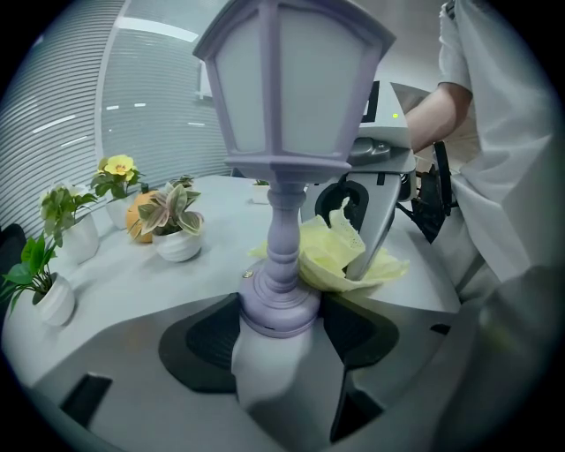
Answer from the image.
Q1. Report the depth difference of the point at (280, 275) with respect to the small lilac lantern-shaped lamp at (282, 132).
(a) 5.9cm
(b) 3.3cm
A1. a

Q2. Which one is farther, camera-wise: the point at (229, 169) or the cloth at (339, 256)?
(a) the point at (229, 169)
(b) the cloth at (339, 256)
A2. a

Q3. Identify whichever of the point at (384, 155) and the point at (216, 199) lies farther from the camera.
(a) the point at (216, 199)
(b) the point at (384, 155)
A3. a

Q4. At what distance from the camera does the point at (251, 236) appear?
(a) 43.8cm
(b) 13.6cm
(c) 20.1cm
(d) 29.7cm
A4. c

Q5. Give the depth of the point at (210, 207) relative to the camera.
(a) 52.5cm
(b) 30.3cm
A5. b

